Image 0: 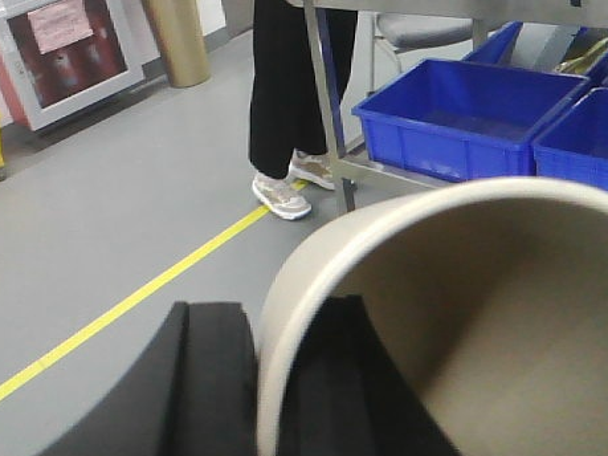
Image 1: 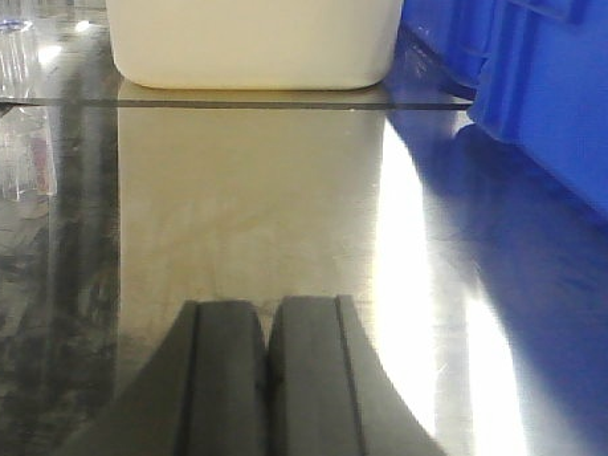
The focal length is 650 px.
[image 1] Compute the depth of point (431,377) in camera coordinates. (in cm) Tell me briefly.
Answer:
Around 22 centimeters.
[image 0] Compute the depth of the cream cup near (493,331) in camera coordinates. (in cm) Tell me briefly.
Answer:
Approximately 16 centimeters.
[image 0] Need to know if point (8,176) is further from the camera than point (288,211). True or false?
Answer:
true
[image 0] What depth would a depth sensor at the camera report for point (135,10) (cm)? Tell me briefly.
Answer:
It's 356 centimeters away.
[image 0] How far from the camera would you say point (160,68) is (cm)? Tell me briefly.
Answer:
It's roughly 379 centimeters from the lens.
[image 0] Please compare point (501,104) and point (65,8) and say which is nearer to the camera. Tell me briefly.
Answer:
Point (501,104) sits closer.
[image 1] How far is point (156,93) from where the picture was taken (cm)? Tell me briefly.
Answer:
The camera is 49 centimeters from point (156,93).
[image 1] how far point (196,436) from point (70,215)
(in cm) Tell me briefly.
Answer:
roughly 25 centimeters
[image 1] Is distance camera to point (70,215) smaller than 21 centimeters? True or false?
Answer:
false
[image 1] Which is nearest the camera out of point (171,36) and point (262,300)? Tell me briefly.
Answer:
Point (262,300), I think.
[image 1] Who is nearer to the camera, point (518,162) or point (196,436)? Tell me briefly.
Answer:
I'd say point (196,436).
